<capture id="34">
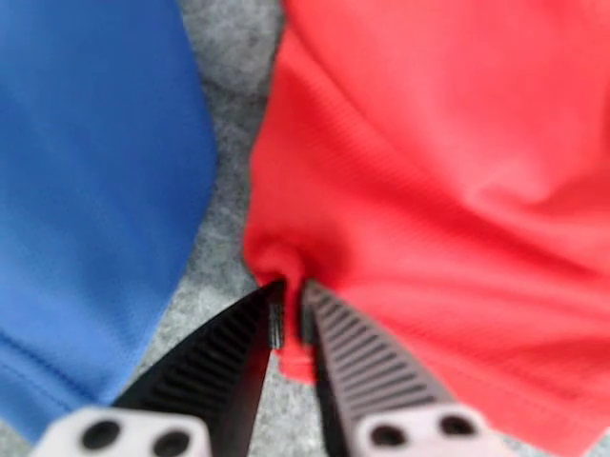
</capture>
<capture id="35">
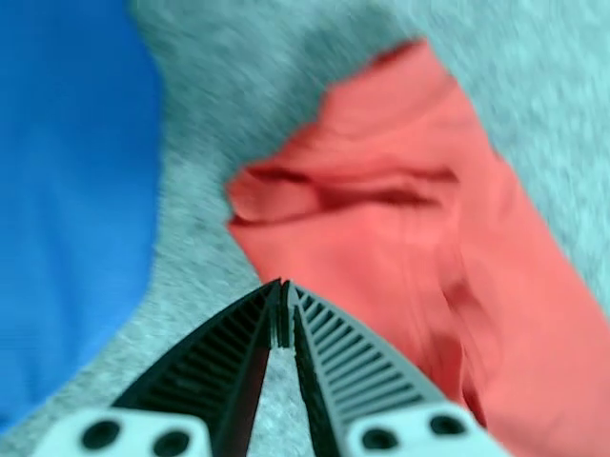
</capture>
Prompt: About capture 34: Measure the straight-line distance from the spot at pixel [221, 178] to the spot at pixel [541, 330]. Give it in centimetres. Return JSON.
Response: {"result_cm": 11.0}

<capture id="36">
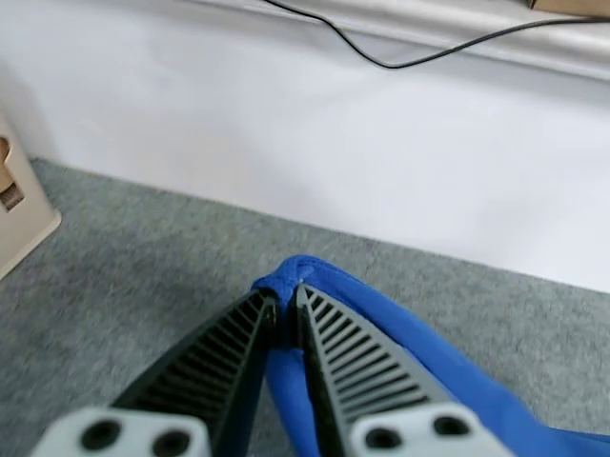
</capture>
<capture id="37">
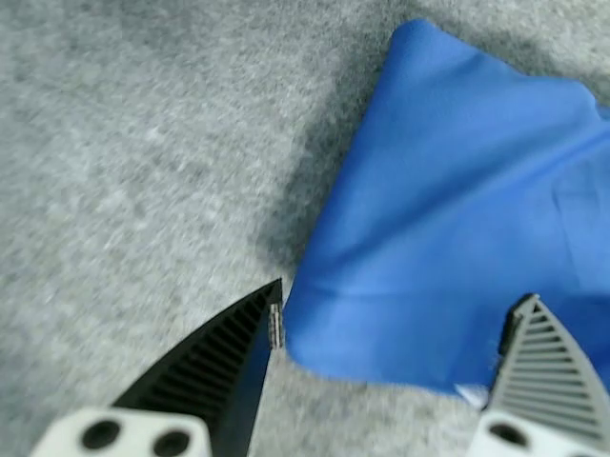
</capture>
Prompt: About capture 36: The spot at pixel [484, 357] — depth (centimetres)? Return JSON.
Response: {"result_cm": 40.7}

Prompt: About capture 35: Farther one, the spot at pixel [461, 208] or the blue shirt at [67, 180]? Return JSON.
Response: {"result": "spot at pixel [461, 208]"}

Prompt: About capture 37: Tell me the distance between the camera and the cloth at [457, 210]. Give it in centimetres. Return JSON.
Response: {"result_cm": 15.2}

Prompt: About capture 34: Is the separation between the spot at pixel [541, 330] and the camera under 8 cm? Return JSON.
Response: {"result": false}

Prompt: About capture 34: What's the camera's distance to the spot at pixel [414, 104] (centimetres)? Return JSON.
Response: {"result_cm": 11.9}

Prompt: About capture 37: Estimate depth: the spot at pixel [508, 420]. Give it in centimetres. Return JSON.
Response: {"result_cm": 7.4}

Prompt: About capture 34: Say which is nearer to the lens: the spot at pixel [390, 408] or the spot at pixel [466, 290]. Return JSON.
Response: {"result": "spot at pixel [390, 408]"}

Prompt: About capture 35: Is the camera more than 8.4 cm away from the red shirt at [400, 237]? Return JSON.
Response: {"result": true}

